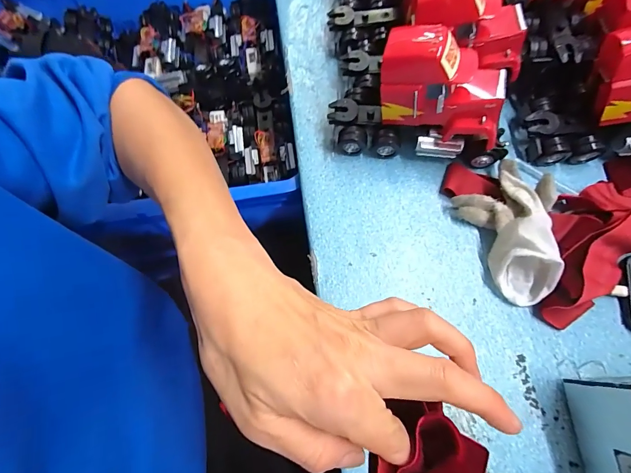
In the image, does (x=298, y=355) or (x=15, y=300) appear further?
(x=15, y=300)

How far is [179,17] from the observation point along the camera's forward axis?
1.971ft

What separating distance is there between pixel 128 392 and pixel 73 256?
0.404 feet

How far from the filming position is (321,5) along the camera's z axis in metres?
0.474

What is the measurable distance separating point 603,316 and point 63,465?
1.527 ft

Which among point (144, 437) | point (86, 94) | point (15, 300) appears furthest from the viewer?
point (144, 437)

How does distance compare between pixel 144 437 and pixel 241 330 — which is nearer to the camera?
pixel 241 330

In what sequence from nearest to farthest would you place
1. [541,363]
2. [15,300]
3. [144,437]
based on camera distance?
[15,300], [144,437], [541,363]

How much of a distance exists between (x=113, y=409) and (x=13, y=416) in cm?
7.3

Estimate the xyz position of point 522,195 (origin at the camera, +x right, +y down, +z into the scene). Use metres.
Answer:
(0.209, -0.041, 0.341)

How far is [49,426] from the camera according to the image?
0.214 metres

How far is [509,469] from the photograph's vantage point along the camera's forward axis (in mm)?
295

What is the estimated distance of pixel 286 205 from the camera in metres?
0.446

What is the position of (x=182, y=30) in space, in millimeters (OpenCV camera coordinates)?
(-234, -364, 597)

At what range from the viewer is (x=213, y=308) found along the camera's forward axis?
6.14 inches

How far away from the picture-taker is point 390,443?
14.7 centimetres

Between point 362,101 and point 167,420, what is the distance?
385 mm

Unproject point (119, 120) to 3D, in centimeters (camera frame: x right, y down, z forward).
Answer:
(-13.5, -8.0, 23.4)

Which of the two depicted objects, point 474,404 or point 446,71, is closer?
point 474,404

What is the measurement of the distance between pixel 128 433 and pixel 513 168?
43.7 centimetres

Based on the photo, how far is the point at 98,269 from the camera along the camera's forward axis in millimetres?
255

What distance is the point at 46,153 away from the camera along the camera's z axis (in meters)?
0.202

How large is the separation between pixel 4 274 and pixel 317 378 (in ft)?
0.627
